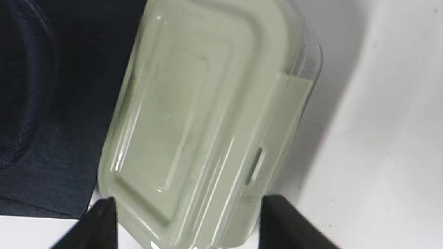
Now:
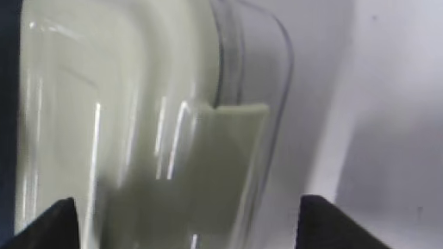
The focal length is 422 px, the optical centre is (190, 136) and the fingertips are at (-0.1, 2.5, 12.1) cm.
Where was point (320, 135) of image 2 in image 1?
[336, 104]
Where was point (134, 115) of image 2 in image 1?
[237, 79]
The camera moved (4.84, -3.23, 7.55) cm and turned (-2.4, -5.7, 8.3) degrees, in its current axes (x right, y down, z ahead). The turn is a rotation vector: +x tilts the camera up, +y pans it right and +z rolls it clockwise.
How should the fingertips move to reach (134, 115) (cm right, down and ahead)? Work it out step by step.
Match in image 1: (237, 79)
Lens distortion: small
With the camera's turn undone = (237, 79) rotated by (2.4, 5.7, -8.3) degrees = (270, 50)
Disparity in x = 270 - 134 = 136 px
Pixels from centre = 270 - 190 = 80 px
Depth = (focal length × move right - pixels from centre × move ahead) / disparity = (422 × 4.84 - 80 × 7.55) / 136 = (2042.48 - 604) / 136 = 1438.48 / 136 = 10.6 cm
Right of the camera = (x - centre x) × depth / focal length = (134 - 190) × 10.6 / 422 = -1.4 cm
Down from the camera = (y - centre y) × depth / focal length = (115 - 136) × 10.6 / 422 = -0.5 cm
From the fingertips = (right, down, depth) - fingertips = (-1.4, -0.5, 10.6) - (-0.1, 2.5, 12.1) = (-1.3, -3.0, -1.5) cm
Is that point where the fingertips would close? no
